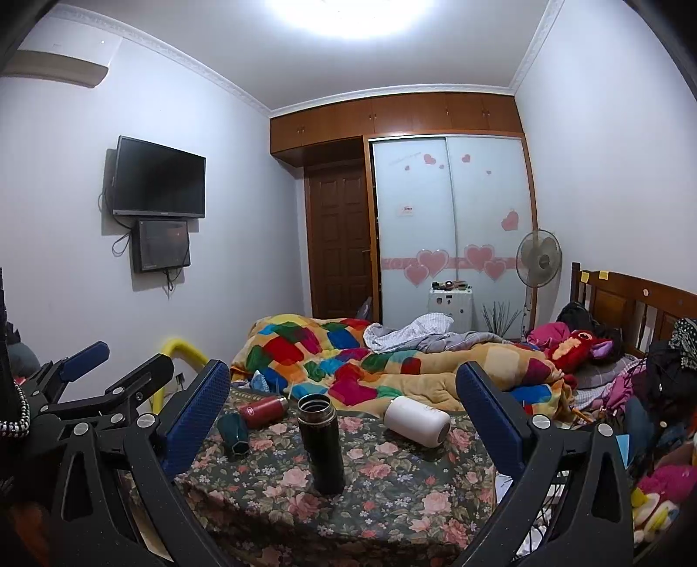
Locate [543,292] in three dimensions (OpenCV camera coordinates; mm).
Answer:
(1743, 29, 1832)

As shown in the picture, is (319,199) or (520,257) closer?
(520,257)

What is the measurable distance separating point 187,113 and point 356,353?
75.50 inches

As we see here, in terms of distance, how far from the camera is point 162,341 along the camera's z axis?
1.32 m

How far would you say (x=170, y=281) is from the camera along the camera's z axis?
4.628ft

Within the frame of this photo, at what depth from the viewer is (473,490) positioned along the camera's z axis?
0.34 metres

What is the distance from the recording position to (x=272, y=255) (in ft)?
8.65

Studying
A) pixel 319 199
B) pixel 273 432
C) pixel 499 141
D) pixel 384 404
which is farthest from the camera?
pixel 319 199

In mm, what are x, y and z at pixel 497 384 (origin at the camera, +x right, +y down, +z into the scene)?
(514, 311, 732)

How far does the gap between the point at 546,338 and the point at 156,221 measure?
2222 millimetres

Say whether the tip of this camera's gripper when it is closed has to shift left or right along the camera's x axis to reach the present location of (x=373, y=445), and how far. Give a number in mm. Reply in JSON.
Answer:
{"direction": "right", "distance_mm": 71}

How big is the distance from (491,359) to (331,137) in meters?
2.37

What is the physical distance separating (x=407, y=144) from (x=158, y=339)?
2.48m

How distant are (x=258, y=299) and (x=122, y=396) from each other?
2.37 meters

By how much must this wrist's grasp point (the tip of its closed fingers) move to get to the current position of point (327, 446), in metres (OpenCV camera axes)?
(-0.020, 0.204, 0.233)

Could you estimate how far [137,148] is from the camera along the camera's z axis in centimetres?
100.3

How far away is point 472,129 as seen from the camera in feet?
6.29

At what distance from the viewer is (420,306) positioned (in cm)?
234.9

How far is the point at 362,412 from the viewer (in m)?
0.76

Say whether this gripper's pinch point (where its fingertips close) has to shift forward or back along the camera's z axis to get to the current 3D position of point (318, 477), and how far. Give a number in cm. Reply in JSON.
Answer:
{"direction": "forward", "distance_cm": 24.9}

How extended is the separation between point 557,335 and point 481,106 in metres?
2.10

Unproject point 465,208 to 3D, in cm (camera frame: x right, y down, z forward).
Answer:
(109.6, -69.6, 209.9)

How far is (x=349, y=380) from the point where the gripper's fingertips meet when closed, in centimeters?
84.1

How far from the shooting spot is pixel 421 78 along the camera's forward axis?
5.931 ft

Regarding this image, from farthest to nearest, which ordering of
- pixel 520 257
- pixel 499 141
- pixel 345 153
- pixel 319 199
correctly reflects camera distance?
pixel 319 199 → pixel 345 153 → pixel 499 141 → pixel 520 257

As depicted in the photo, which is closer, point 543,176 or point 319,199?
point 543,176
